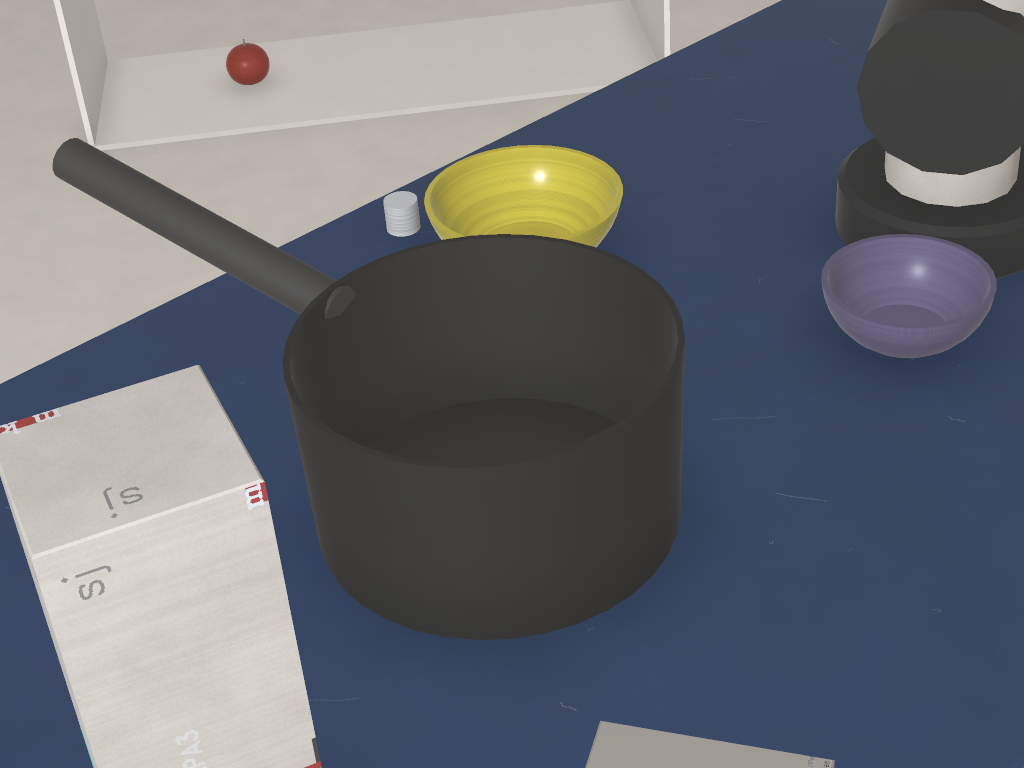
The depth of the pot located at (x=463, y=394) is 0.83 meters.
Comparing how far pixel (x=714, y=378) and pixel (x=899, y=572) are from the camera, the nearer is pixel (x=899, y=572).
The distance separating pixel (x=536, y=309) and the bowl located at (x=908, y=293) is roughly 0.21 meters.
